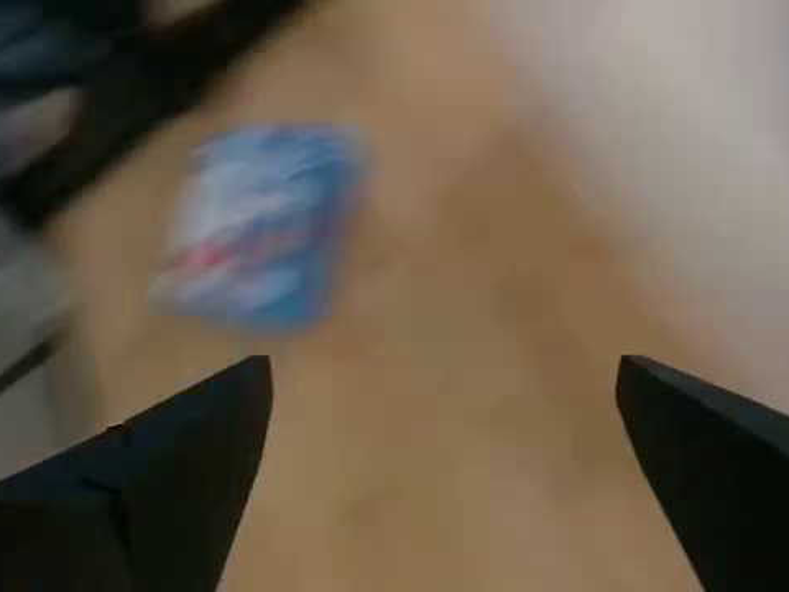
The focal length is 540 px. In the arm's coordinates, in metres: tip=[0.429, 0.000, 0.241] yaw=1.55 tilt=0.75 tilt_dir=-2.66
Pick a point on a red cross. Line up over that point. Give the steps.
Red cross: pixel (211, 257)
Where the gripper would land: (592, 431)
Gap right in the image ≈ -0.278 m
Gap up in the image ≈ 0.138 m
Image right, in the arm's axes = (cos(yaw), sin(yaw)) = (cos(1.55), sin(1.55)) = (0.021, 1.000)
Image up, in the arm's axes = (-sin(yaw), cos(yaw)) = (-1.000, 0.021)
Move = gap right * image right + gap up * image up = -0.278 * (0.021, 1.000) + 0.138 * (-1.000, 0.021) = (-0.144, -0.275) m
Goal = tip + move = (0.429, 0.000) + (-0.144, -0.275) = (0.285, -0.275) m
Length of the move = sqrt((-0.144)^2 + (-0.275)^2) = 0.310 m
Lined up to begin with (within 0.02 m)? 0.310 >= 0.02, so no
